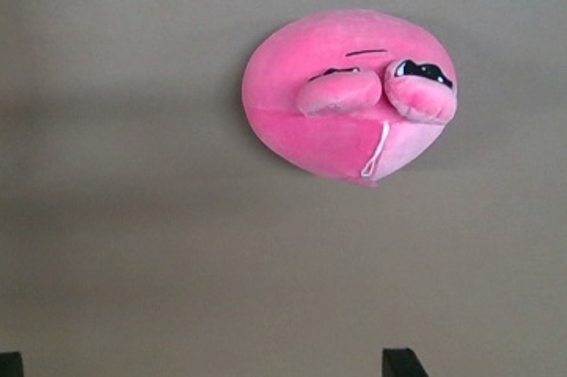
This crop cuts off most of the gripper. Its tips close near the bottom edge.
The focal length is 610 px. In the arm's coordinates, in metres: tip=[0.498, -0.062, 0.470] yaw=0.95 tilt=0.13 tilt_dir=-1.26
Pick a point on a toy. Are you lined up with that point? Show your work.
Toy: pixel (351, 95)
Where the gripper would land: (260, 114)
Offset right in the picture ~ 0.067 m
Offset up in the picture ~ 0.032 m
Picture right, in the arm's axes = (cos(yaw), sin(yaw)) = (cos(0.95), sin(0.95)) = (0.582, 0.813)
Picture up, in the arm's axes = (-sin(yaw), cos(yaw)) = (-0.813, 0.582)
Move = offset right * picture right + offset up * picture up = 0.067 * (0.582, 0.813) + 0.032 * (-0.813, 0.582) = (0.013, 0.073) m
Goal = tip + move = (0.498, -0.062) + (0.013, 0.073) = (0.511, 0.011) m
Distance to move = sqrt(0.013**2 + 0.073**2) = 0.074 m
Lined up (within 0.02 m)? 0.074 >= 0.02, so no
